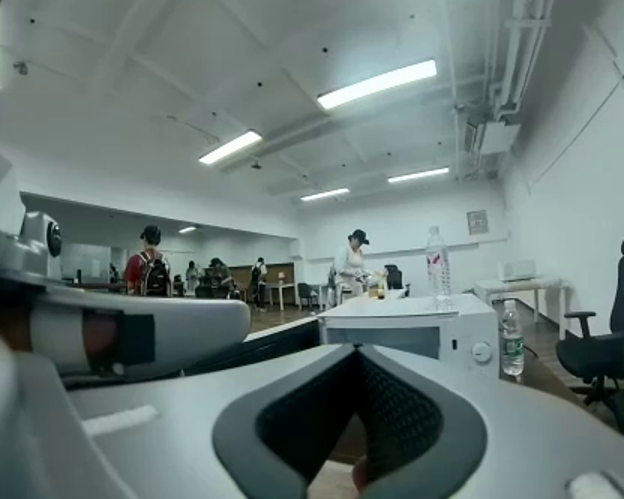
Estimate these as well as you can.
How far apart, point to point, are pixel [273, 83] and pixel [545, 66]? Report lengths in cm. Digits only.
334.2
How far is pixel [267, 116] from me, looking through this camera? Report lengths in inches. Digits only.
131.5
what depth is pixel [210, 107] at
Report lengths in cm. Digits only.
306.8
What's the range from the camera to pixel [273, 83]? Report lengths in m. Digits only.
2.647
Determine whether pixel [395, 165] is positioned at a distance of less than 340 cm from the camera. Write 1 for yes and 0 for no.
0
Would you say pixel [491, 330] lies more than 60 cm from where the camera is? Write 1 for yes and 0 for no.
0
